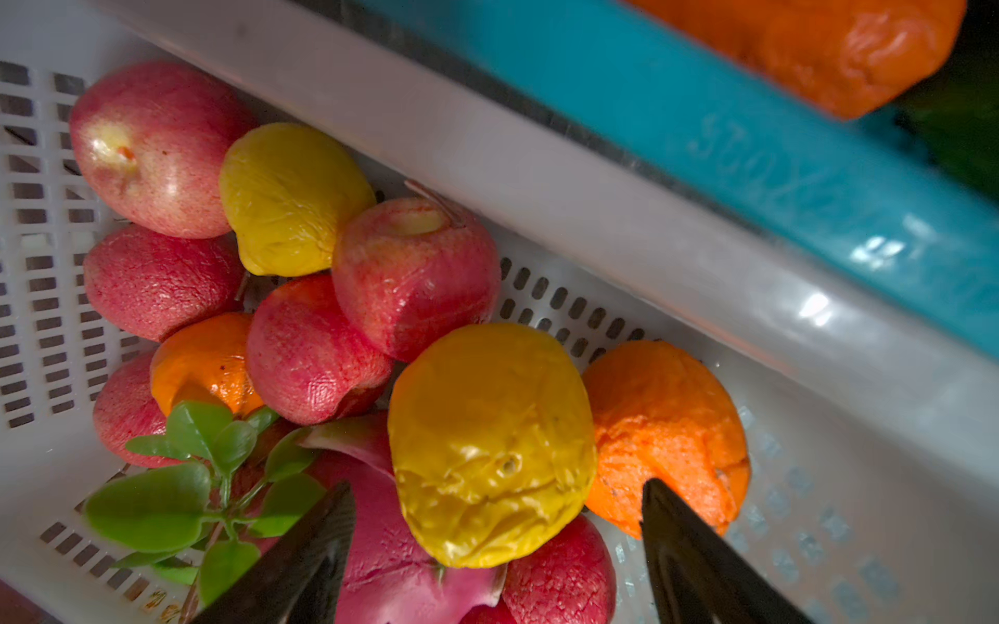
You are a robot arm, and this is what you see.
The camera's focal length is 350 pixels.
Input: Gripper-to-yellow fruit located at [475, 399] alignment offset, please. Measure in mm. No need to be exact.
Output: left 4, then up 25
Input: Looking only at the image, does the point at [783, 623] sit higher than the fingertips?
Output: no
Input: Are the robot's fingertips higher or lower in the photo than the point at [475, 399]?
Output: lower
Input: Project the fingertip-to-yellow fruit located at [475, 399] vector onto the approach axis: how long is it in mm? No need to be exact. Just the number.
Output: 10
